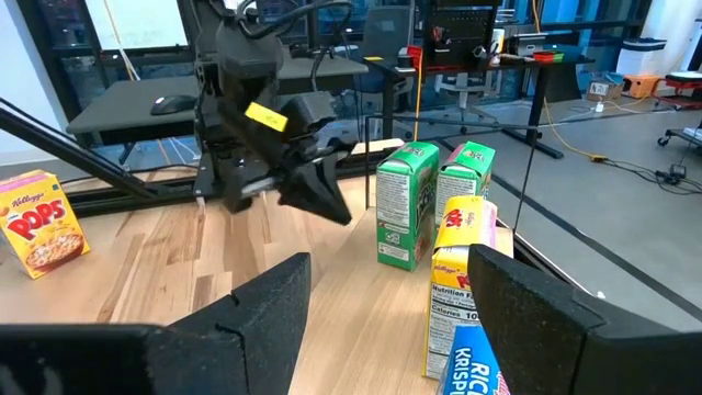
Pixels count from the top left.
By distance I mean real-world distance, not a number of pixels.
The distance of the spot at <677, 196> from the spot at <286, 269> is about 318.0 cm.
The distance between the lens and the spot at <286, 269> is 8.7 cm.
Of the spot at <80, 45> and the spot at <495, 57>, the lower depth value goes to the spot at <495, 57>.
The distance between the lens and the spot at <264, 176> is 36.3 cm.
Of the spot at <385, 148> and the spot at <677, 196>, the one farther from the camera is the spot at <677, 196>.
As the crow flies, the spot at <80, 45> to the spot at <44, 249> is 344.5 cm.
